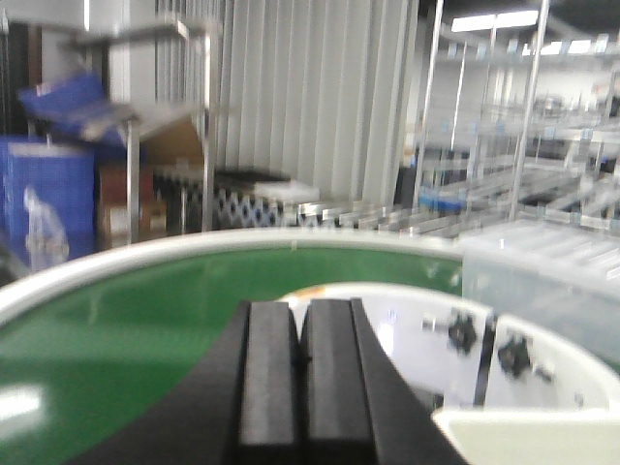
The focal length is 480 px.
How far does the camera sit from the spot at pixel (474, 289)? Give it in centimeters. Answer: 113.8
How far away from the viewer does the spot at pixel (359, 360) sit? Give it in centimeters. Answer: 9.5
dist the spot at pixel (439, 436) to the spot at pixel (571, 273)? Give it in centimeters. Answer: 111.4
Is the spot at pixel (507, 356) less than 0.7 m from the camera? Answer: No
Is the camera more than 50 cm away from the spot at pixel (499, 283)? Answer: Yes
